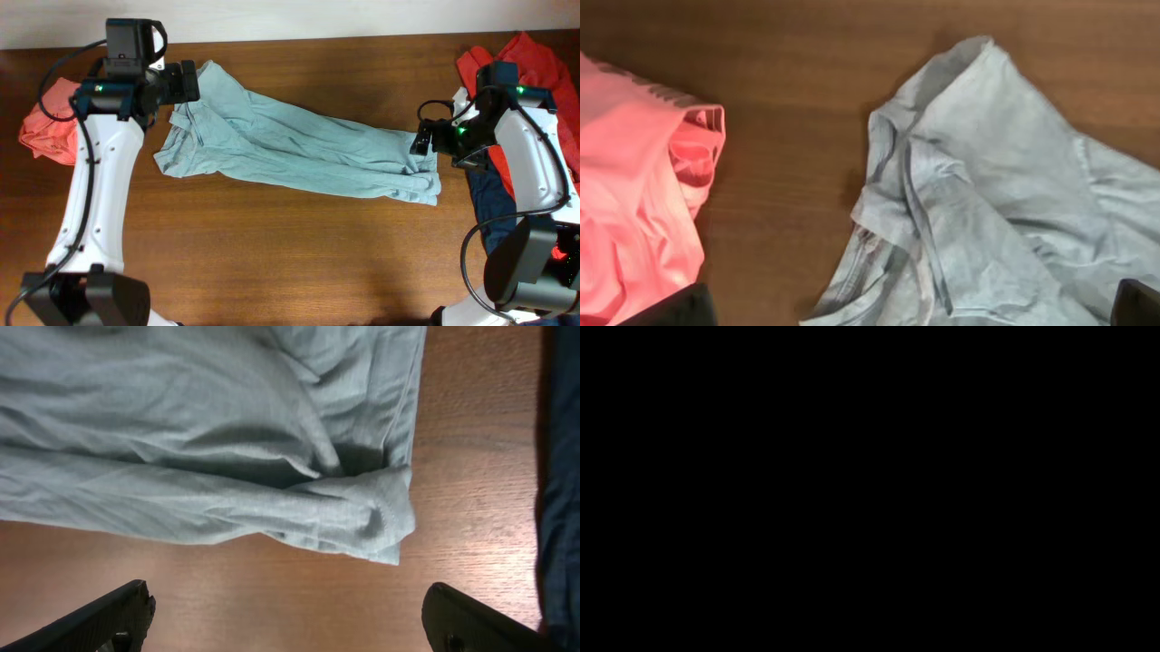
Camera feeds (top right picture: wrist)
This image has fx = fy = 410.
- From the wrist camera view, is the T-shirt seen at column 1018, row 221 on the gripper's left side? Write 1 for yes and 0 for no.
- 0
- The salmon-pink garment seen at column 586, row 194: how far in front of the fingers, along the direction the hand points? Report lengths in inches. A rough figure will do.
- 8 inches
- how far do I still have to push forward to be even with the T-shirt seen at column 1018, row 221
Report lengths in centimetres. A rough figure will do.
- 21 centimetres
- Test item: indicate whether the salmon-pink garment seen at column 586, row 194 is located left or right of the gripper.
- left
